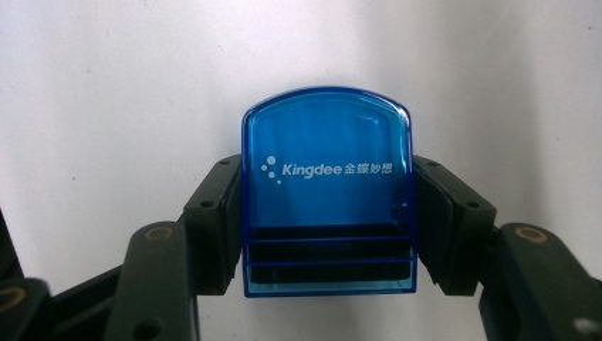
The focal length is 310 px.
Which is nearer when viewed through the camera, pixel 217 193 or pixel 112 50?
pixel 217 193

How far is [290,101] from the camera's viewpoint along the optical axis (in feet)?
0.27

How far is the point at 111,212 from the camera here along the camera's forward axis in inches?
4.35

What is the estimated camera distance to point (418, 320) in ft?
0.38

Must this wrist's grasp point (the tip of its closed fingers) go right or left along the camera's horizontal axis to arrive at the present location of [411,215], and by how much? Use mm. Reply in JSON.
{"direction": "right", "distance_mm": 20}

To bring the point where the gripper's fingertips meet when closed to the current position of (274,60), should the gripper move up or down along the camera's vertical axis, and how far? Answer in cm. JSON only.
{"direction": "up", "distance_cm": 4.4}

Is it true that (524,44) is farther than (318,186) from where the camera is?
Yes

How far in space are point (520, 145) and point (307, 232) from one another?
0.08 metres

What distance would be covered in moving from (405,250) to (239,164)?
1.99 inches

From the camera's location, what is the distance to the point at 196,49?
0.341 ft

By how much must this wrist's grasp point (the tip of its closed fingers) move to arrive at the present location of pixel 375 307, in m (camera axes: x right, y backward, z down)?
(0.019, -0.002, 0.044)

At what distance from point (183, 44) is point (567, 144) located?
13.7 centimetres

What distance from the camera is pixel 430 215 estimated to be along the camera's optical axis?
3.03 inches

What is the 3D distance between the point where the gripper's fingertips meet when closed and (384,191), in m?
0.03

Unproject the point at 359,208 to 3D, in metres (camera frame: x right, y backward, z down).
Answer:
(0.016, -0.082, 0.010)

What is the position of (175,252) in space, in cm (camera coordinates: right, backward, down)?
(-2.5, -6.2, 1.7)

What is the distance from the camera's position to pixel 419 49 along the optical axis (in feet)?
0.34

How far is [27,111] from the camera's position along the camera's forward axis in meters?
0.11

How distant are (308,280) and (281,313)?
0.136ft

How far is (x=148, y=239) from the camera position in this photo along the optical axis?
0.07 meters

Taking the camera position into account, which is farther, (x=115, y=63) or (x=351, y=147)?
(x=115, y=63)

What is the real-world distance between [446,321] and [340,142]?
85 millimetres

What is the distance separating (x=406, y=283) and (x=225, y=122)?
0.249 ft

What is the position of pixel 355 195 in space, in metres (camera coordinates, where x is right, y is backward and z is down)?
(0.015, -0.082, 0.007)

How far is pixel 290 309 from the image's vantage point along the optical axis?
11.4 cm
